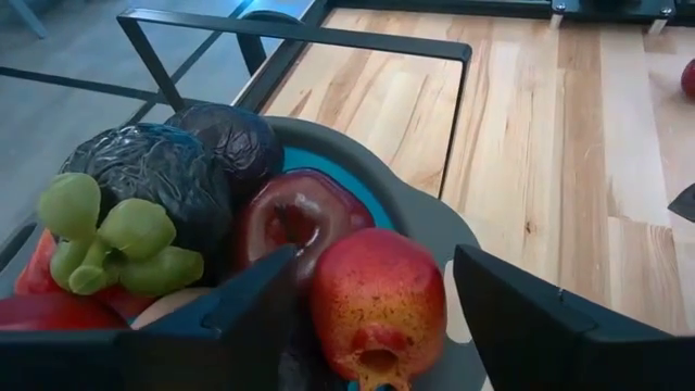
### What is the Euclidean distance from the gripper fingertips to the fruit at x=377, y=287?
About 1.4 cm

